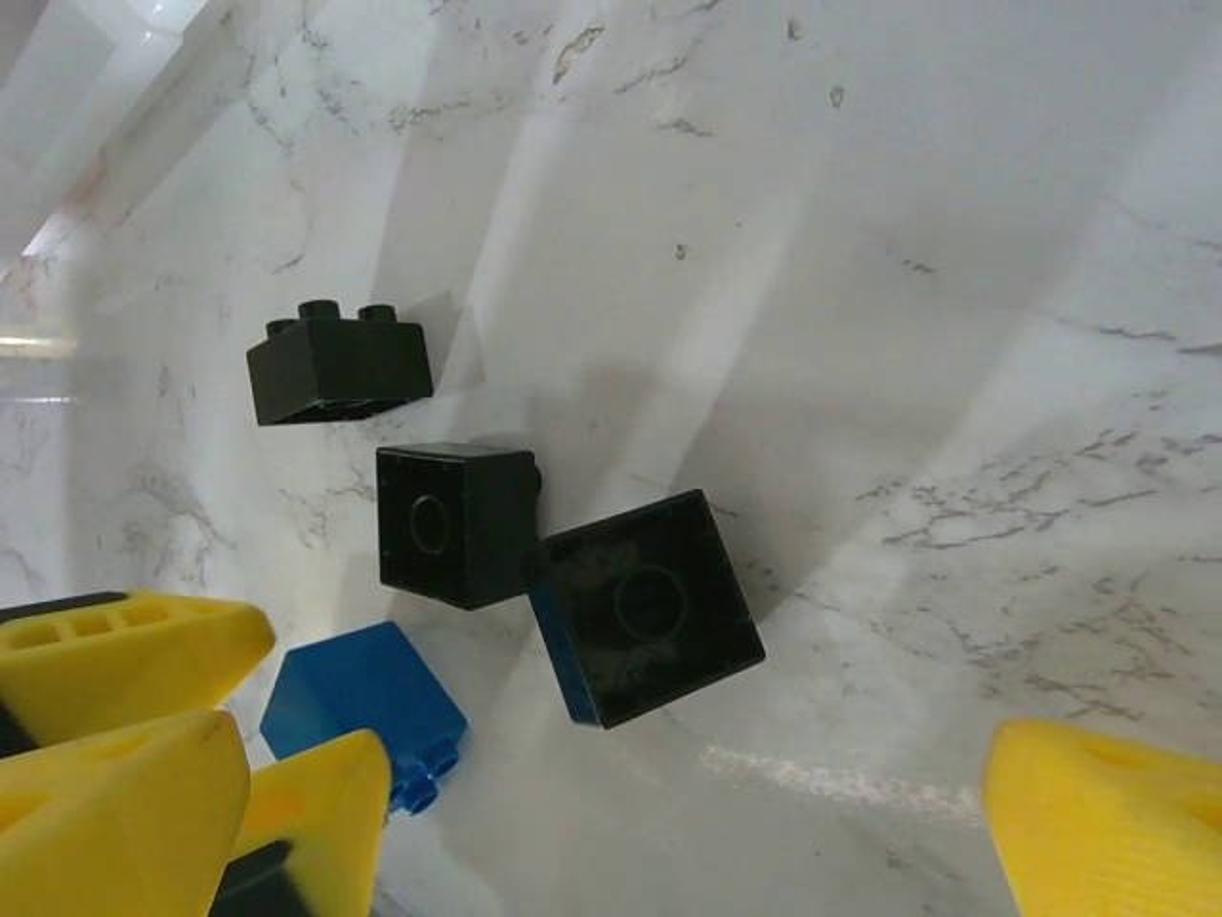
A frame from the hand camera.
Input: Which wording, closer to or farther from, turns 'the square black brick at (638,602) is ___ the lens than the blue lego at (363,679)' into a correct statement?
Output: closer to
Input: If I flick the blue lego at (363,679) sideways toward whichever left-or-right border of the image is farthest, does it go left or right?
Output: right
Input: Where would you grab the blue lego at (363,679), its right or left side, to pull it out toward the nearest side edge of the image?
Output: left
